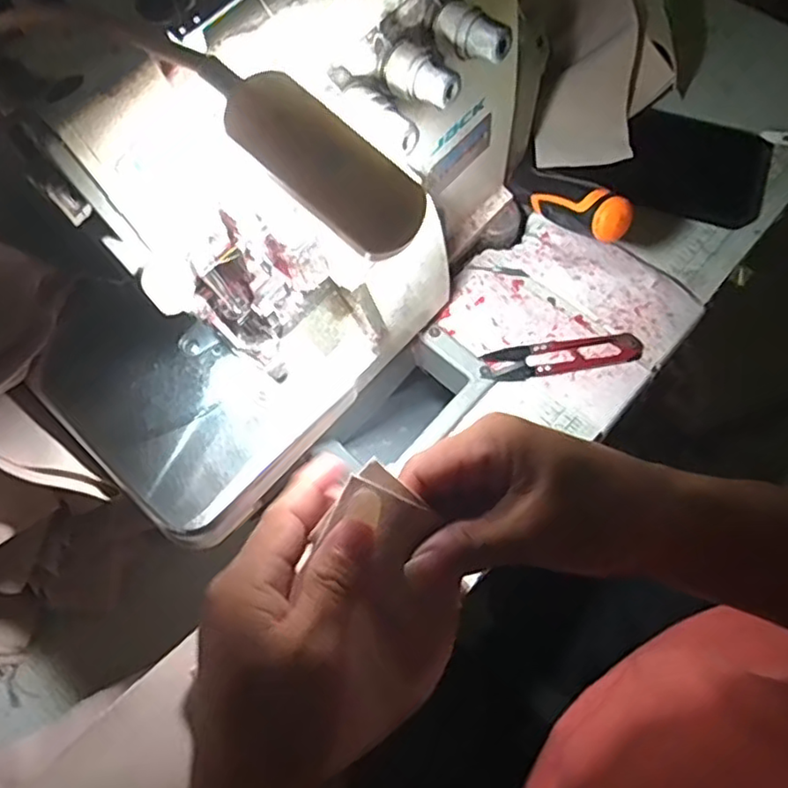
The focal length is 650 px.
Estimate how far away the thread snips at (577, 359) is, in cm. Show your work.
Edges: (480, 369), (643, 345)
Physical size ≈ 11.1 cm
Size in pixels = √((643 − 480)² + (369 − 345)²) = 165 px
Depth = focal length × physical size ÷ size in pixels = 650 × 11.1 ÷ 165 = 43.7 cm
